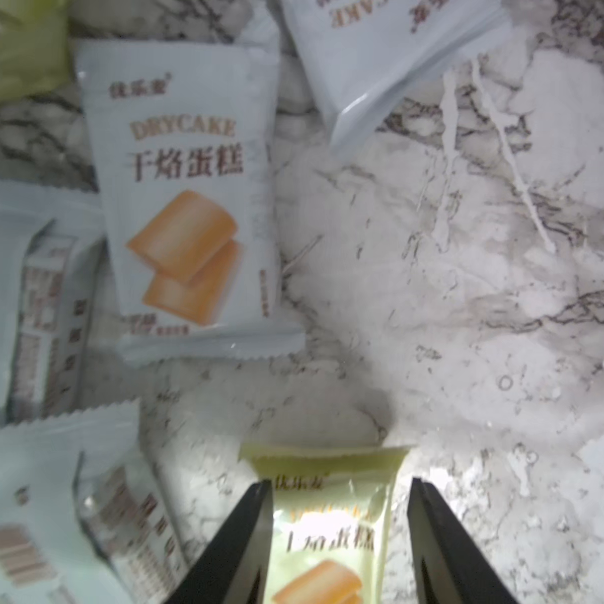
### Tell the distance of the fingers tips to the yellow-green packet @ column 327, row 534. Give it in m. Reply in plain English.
The straight-line distance between the gripper tips and the yellow-green packet @ column 327, row 534 is 0.017 metres.

